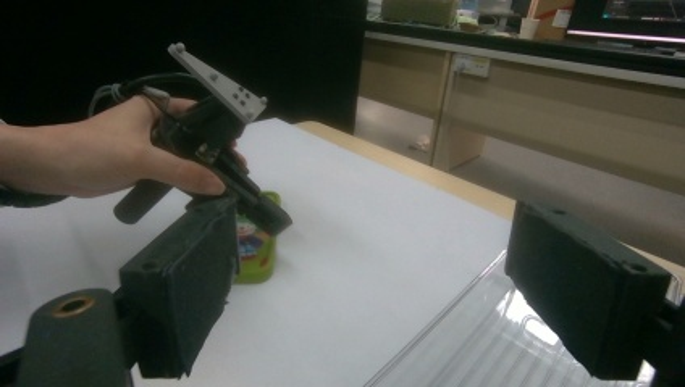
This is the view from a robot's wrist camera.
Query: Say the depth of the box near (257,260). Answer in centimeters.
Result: 32.9 cm
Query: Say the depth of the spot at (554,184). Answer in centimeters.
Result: 198.9 cm
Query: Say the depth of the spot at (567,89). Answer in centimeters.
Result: 139.9 cm
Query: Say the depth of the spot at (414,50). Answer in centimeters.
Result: 179.8 cm
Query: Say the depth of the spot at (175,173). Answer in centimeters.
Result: 25.8 cm
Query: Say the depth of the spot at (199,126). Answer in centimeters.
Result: 27.3 cm
